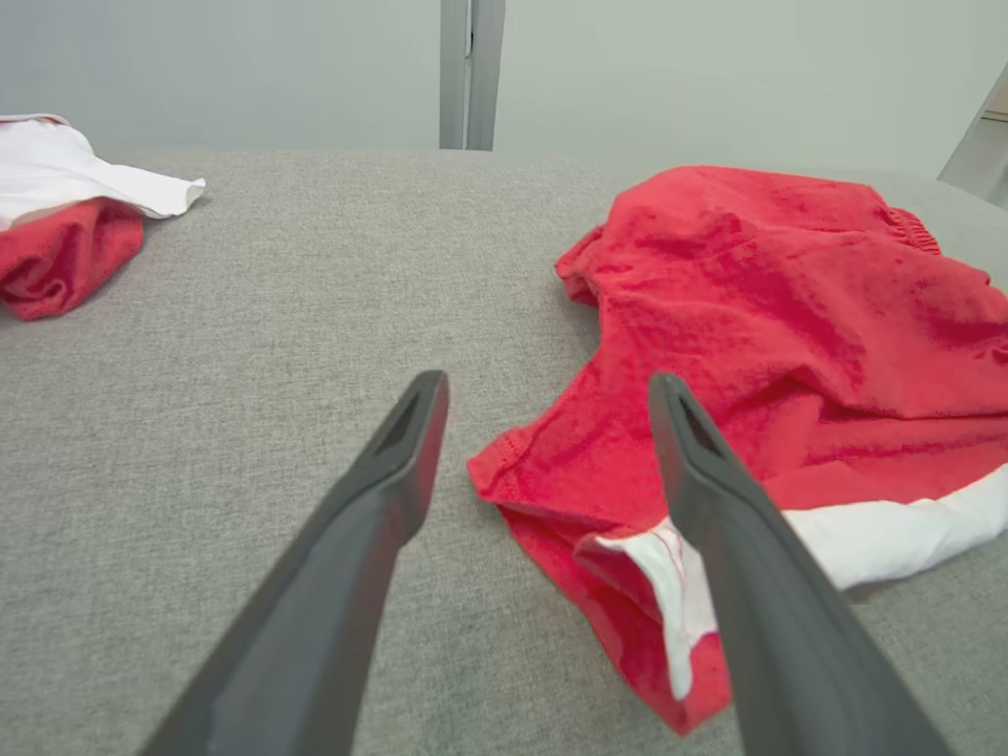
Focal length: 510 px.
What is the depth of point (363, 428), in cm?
19.0
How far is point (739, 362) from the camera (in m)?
0.20
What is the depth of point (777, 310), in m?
0.22
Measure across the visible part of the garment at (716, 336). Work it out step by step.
True size ≈ 17.8 cm
Edge pixels: (614, 206), (905, 576)
Size in the image = √((905 − 614)² + (576 − 206)²) = 471 px
